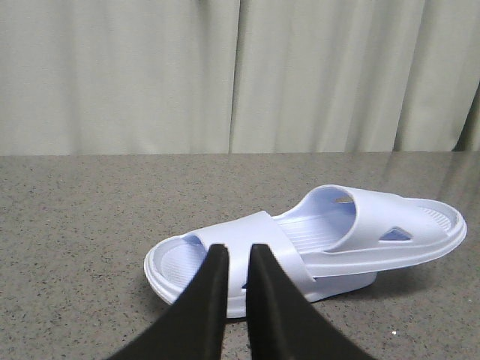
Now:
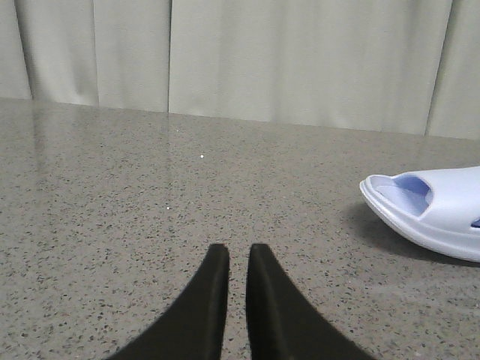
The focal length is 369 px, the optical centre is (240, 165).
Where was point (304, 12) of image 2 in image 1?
[91, 37]
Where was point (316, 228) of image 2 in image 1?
[103, 313]
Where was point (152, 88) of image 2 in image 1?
out of view
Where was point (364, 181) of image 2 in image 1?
[148, 257]
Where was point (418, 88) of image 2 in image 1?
[217, 111]
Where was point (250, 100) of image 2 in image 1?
[40, 133]
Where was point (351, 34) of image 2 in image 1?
[146, 61]
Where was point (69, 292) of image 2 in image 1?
out of view
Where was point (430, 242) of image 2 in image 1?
hidden
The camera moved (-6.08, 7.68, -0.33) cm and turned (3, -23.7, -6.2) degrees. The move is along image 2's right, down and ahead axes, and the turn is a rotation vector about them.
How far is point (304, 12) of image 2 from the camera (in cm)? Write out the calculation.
Match in image 1: (91, 37)
Lens distortion: small
Without the rotation = (91, 37) rotated by (-3, 23.7, 6.2) degrees = (264, 60)
Shift in y = 60 − 12 = 48 px
Pixels from centre = 60 − 165 = -105 px
Depth = (focal length × move down − pixels from centre × move ahead) ÷ shift = (369 × 7.68 − (-105) × (-0.33)) ÷ 48 = (2833.92 − 34.65) ÷ 48 = 2799.27 ÷ 48 = 58.3 cm
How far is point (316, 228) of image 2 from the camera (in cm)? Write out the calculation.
Match in image 1: (103, 313)
Lens distortion: small
Without the rotation = (103, 313) rotated by (-3, 23.7, 6.2) degrees = (245, 318)
Shift in y = 318 − 228 = 90 px
Pixels from centre = 318 − 165 = 153 px
Depth = (focal length × move down − pixels from centre × move ahead) ÷ shift = (369 × 7.68 − 153 × (-0.33)) ÷ 90 = (2833.92 − (-50.49)) ÷ 90 = 2884.41 ÷ 90 = 32.0 cm
